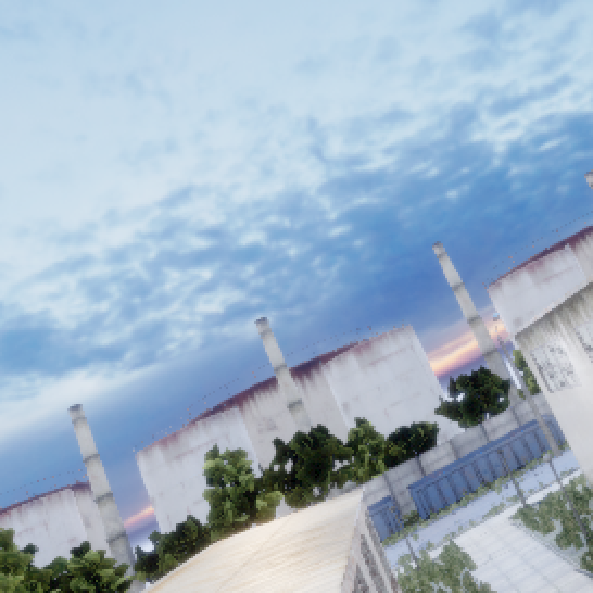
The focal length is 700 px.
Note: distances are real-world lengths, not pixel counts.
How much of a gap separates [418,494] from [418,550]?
9184 millimetres

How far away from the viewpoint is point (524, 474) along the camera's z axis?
155 ft

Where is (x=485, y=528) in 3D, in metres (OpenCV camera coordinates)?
(10.26, 11.98, 37.20)

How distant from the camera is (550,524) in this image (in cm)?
2937

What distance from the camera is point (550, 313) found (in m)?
26.5

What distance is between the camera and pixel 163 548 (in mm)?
64618

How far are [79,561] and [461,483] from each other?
1204 inches

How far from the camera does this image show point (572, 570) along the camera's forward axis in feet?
77.1

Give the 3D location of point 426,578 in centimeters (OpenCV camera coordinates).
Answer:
(622, 1240, 3258)

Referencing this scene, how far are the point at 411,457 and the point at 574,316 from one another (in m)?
39.6

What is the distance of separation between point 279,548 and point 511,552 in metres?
14.0

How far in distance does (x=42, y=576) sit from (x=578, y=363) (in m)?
25.5

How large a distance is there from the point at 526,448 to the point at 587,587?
2957 cm

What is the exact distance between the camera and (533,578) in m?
25.0

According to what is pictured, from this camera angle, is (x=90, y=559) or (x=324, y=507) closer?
(x=324, y=507)

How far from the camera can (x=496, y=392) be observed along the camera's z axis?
5917 cm

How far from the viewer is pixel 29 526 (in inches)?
3598

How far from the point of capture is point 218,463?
62.4 meters

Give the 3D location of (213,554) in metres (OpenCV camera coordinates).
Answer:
(-2.38, 8.57, 26.20)
